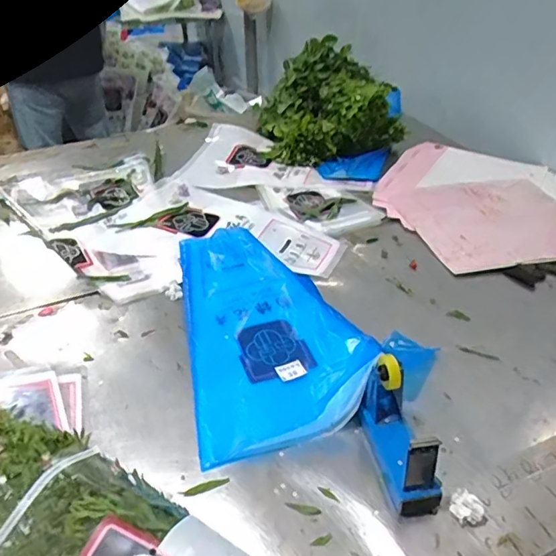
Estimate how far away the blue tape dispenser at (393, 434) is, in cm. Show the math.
Edges: (378, 359), (435, 511)
Real size ≈ 23.0 cm
Size in the image = √((435 − 378)² + (511 − 359)²) = 162 px
Focal length ≈ 530 px
Distance = focal length × real size / size in the image = 530 × 23.0 / 162 = 75.2 cm
